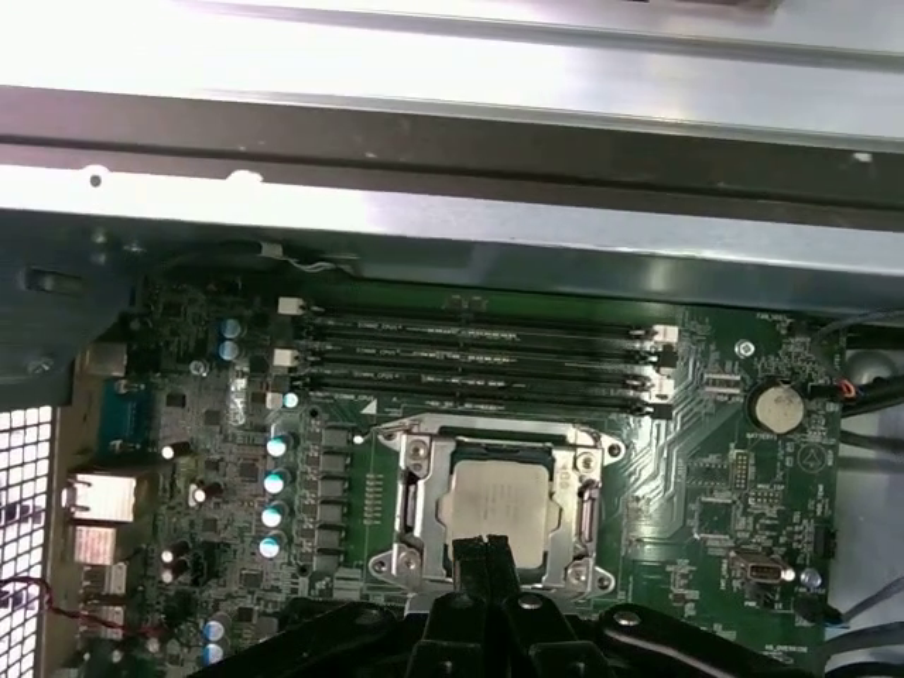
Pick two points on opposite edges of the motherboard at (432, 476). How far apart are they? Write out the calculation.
True span ≈ 29.6 cm
Endpoints: (94, 473), (834, 481)
Apparent span = sqrt((834 - 94)^2 + (481 - 473)^2) = 740 px
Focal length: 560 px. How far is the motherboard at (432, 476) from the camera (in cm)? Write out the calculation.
Distance from the camera = focal length * true span / apparent span = 560 * 29.6 / 740 = 22.4 cm
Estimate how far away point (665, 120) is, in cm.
25.9
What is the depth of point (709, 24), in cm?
25.9
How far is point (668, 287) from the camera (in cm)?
19.5
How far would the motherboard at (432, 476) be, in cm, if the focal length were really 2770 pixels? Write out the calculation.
Distance from the camera = focal length * true span / apparent span = 2770 * 29.6 / 740 = 110.8 cm
